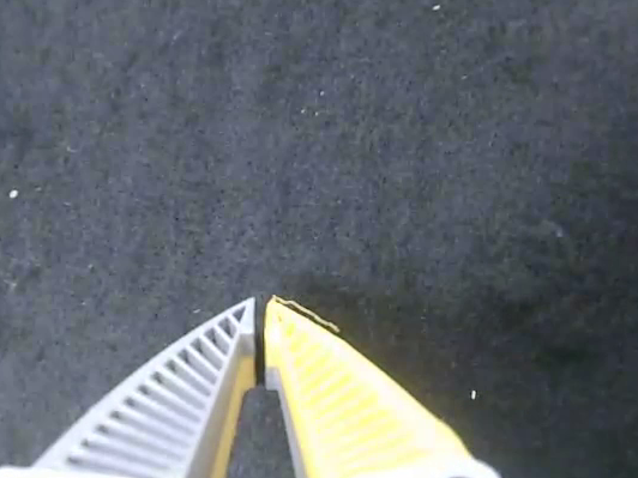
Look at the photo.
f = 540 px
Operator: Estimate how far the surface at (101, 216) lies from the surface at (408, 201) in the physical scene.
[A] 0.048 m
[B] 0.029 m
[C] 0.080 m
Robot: C
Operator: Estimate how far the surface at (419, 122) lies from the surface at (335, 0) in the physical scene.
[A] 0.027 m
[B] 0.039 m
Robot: B
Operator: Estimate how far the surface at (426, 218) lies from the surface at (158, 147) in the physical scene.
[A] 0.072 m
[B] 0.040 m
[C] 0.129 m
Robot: A
